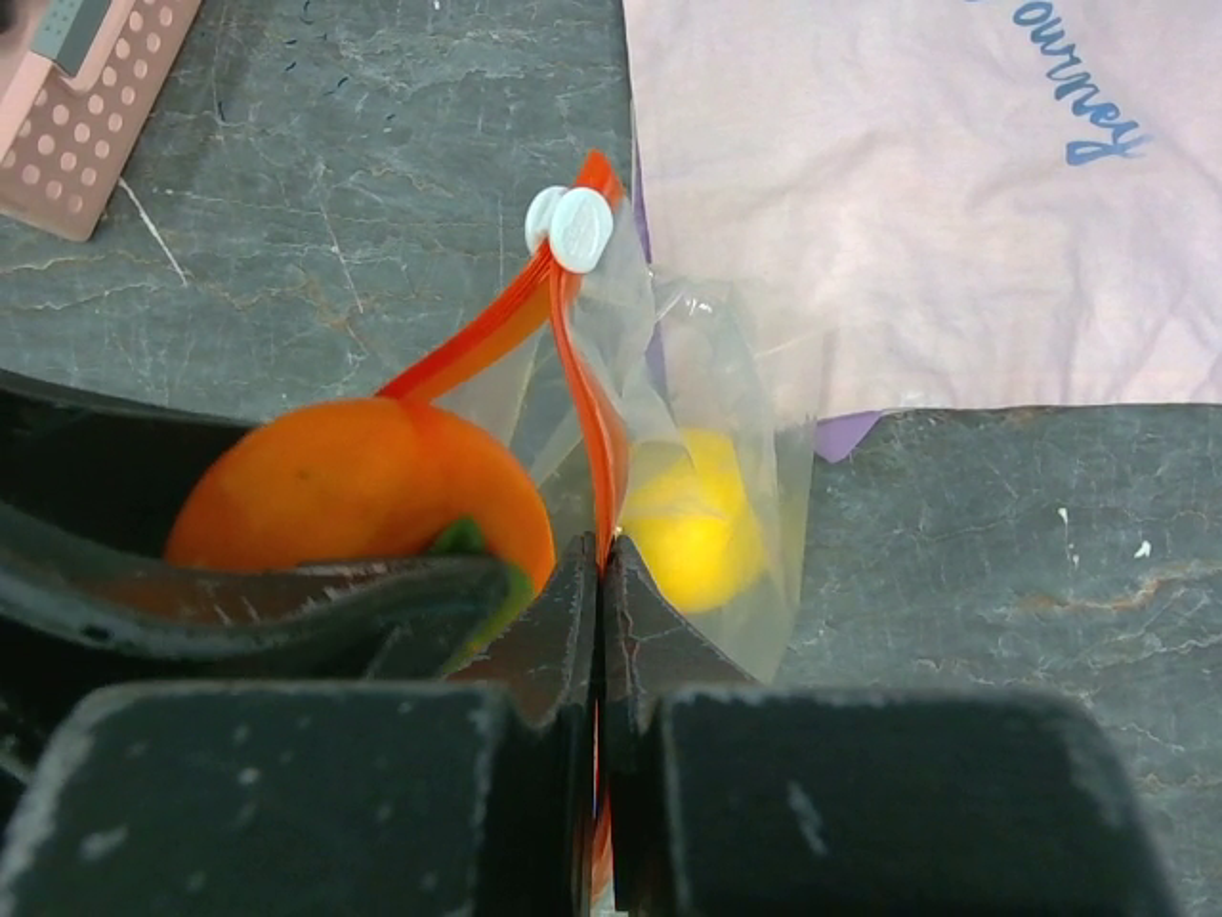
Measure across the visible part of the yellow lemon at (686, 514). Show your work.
Actual size ≈ 7.6 cm
Opposite edges: (664, 447), (716, 606)
Size in pixels = √((716 - 664)² + (606 - 447)²) = 167 px
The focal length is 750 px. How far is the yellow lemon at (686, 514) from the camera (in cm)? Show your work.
Distance = focal length × actual size / size in pixels = 750 × 7.6 / 167 = 34.1 cm
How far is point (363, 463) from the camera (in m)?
0.141
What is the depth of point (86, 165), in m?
0.346
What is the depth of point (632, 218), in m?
0.386
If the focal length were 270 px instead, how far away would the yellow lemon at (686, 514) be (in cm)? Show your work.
Distance = focal length × actual size / size in pixels = 270 × 7.6 / 167 = 12.3 cm
